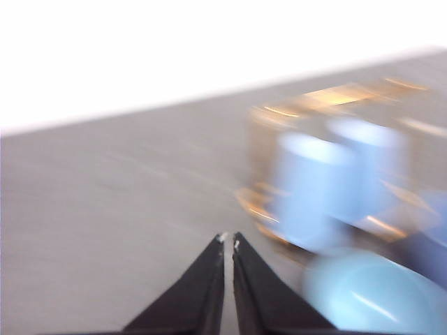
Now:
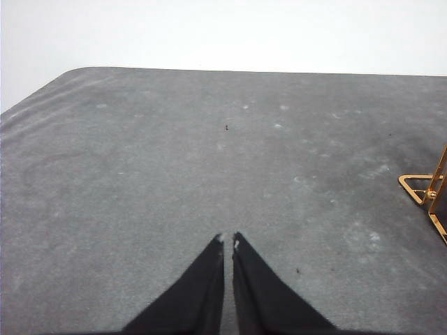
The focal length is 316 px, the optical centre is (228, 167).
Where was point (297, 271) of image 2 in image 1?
hidden
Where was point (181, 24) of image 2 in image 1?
[37, 85]
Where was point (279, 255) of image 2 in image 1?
hidden
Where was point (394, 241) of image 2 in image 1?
hidden
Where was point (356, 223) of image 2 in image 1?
hidden
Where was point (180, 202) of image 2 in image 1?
[83, 280]
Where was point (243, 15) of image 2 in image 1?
[97, 65]
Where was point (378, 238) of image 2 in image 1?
hidden
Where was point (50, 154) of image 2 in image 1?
out of view
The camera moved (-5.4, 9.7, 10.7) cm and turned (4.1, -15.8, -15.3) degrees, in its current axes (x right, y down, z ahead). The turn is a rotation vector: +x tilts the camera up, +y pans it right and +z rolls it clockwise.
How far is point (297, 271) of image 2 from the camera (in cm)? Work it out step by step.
Match in image 1: hidden, so can't triangulate
Depth by eye ≈ 25.6 cm
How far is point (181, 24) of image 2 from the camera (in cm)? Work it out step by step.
Match in image 1: (37, 85)
Lens distortion: small
Without the rotation = (37, 85) rotated by (-4.1, 15.8, 15.3) degrees = (164, 85)
Parallax in y = 85 − 24 = 61 px
Pixels from centre = 85 − 167 = -82 px
Depth = (focal length × move down − pixels from centre × move ahead) / parallax = (316 × 9.7 − (-82) × 10.7) / 61 = (3065.2 − (-877.4)) / 61 = 3942.6 / 61 = 64.6 cm
